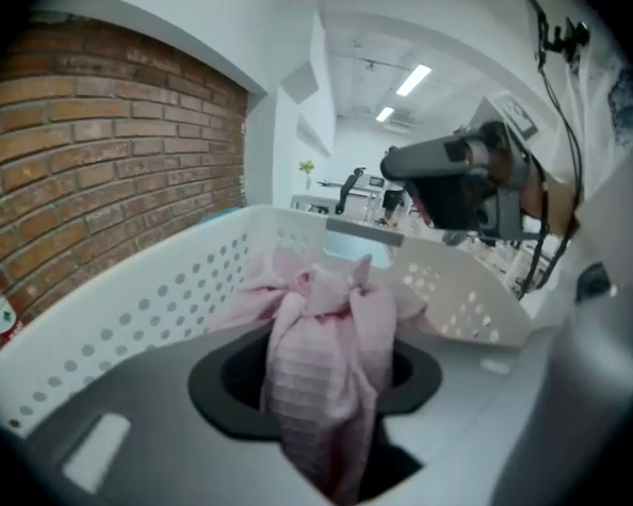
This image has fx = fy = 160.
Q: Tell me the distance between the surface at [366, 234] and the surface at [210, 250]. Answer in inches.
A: 5.6
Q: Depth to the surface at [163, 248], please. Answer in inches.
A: 3.0
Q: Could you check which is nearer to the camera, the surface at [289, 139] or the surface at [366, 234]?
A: surface at [366, 234]
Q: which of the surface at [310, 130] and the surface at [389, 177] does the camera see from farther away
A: surface at [310, 130]
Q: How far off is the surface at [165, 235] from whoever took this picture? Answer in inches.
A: 18.0
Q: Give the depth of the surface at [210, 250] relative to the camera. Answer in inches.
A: 4.5
